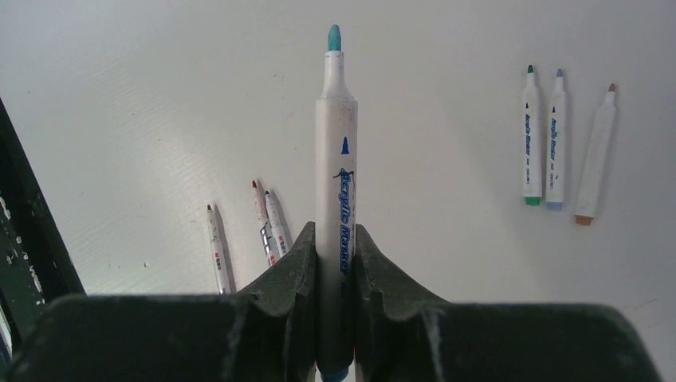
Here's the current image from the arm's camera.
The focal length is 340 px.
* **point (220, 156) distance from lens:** 31cm.
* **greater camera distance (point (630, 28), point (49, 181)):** Point (49, 181).
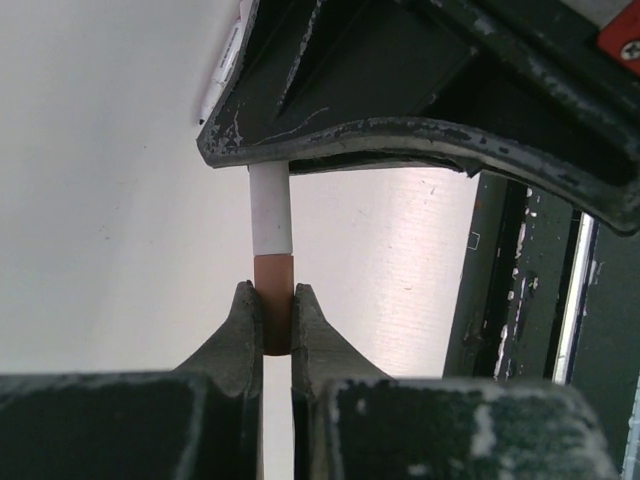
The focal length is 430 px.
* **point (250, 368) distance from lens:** 8cm.
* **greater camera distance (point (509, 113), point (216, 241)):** Point (216, 241).
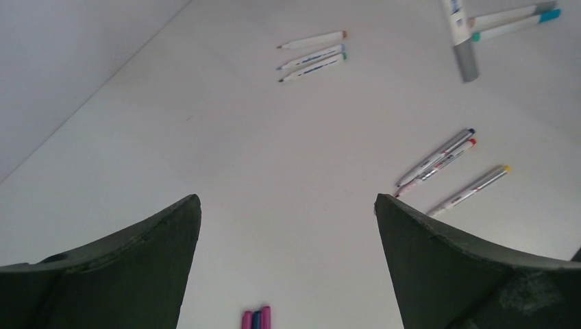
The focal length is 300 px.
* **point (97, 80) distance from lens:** 51cm.
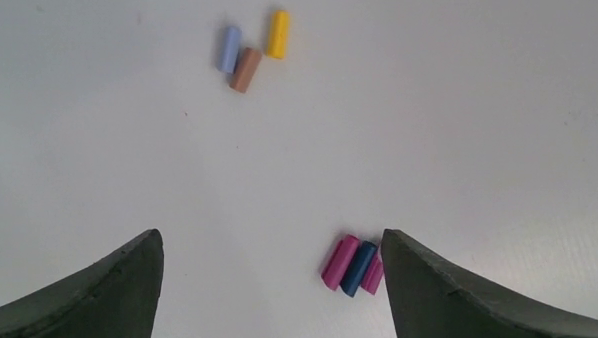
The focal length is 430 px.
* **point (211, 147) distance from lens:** 31cm.
